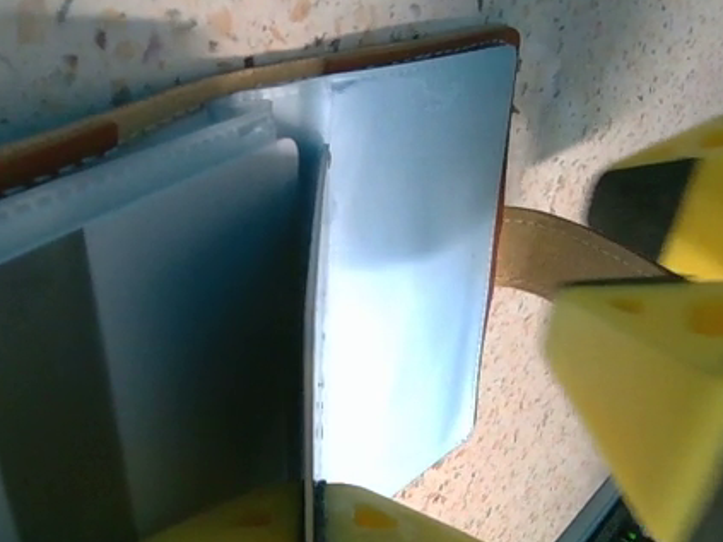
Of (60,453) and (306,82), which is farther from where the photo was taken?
(306,82)

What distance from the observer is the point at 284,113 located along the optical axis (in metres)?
0.094

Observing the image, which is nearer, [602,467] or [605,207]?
[605,207]

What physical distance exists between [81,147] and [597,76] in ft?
0.509

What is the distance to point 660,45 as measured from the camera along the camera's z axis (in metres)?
0.220

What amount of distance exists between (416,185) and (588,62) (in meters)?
0.083

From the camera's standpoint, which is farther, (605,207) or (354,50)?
(605,207)

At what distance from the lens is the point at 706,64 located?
10.62 inches

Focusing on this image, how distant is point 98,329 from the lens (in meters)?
0.069

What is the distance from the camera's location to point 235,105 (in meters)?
0.086

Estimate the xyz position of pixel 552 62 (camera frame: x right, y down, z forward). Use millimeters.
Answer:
(45, -50, 163)

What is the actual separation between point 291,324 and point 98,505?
0.125ft

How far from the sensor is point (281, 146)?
0.094 m

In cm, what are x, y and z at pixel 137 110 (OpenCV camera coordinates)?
(-2.7, -1.9, 7.8)

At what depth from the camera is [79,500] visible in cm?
7.3

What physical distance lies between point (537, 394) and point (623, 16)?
0.124 meters

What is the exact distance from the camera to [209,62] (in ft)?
0.279

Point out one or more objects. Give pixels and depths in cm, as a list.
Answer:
- pale blue inner panel [416, 260]: 13.3 cm
